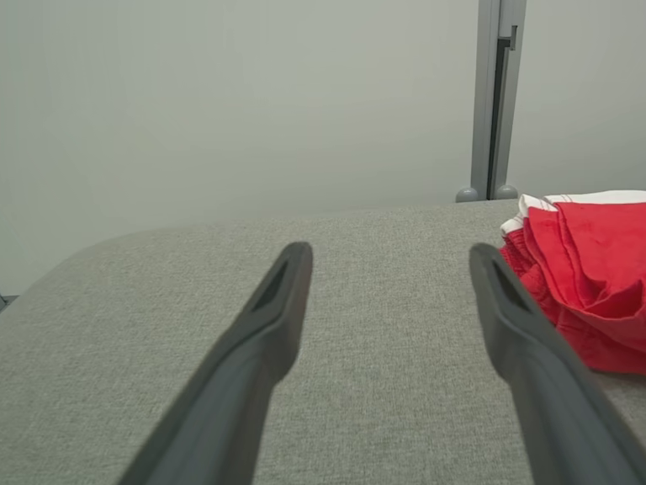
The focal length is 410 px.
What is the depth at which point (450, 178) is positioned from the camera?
689 mm

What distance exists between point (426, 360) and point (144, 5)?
63.8cm

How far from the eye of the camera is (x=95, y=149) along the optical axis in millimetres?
765

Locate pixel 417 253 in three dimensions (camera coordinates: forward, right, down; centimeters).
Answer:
(34.7, 8.1, 0.9)

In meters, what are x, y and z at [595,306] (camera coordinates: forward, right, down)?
(0.183, 0.134, 0.032)

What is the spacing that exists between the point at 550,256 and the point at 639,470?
20.5 centimetres

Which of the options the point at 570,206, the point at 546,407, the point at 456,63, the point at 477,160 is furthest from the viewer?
the point at 477,160

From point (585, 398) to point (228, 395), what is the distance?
0.182ft

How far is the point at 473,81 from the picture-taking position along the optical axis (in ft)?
1.95

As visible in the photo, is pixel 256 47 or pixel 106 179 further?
pixel 106 179

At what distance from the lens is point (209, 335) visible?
0.31 meters

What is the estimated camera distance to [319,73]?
2.063 feet

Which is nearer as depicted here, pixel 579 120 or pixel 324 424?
pixel 324 424

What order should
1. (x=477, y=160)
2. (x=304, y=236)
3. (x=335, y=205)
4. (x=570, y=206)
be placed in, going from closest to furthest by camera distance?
1. (x=570, y=206)
2. (x=304, y=236)
3. (x=477, y=160)
4. (x=335, y=205)

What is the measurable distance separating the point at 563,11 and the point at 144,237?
24.75 inches

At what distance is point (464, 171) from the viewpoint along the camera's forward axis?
67.7 centimetres

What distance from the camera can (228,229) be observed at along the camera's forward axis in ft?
1.53

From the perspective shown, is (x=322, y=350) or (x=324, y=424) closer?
(x=324, y=424)

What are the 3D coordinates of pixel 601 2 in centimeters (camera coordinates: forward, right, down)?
(50.2, 39.3, -34.4)

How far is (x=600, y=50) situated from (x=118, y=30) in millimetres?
720

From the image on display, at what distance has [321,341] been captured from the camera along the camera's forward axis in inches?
11.04

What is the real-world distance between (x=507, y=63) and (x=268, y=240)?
0.46 metres

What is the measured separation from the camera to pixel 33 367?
329 millimetres
